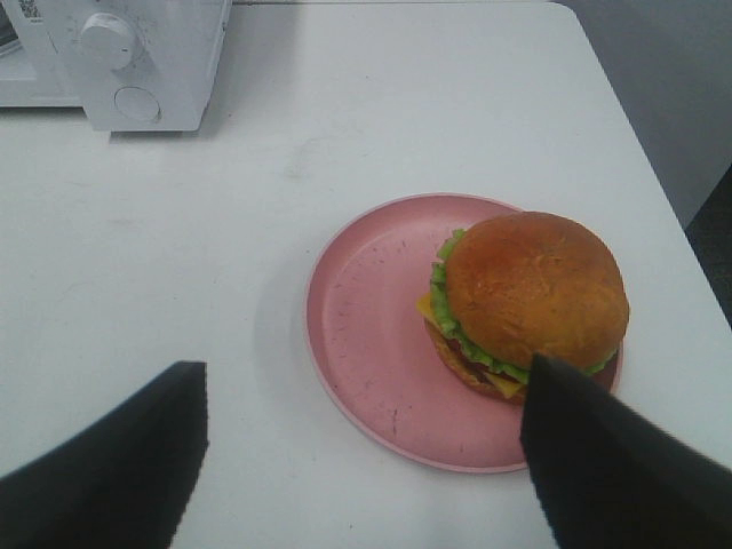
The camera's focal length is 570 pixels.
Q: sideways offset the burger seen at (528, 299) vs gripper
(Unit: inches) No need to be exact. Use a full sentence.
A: The horizontal offset in the image from the tool tip to the burger seen at (528, 299) is 4 inches to the right.
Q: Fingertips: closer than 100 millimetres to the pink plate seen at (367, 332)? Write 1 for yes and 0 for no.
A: 0
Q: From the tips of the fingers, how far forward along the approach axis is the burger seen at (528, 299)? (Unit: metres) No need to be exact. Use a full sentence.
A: Along the tool axis, the burger seen at (528, 299) sits beyond the tool tip by 0.18 metres.
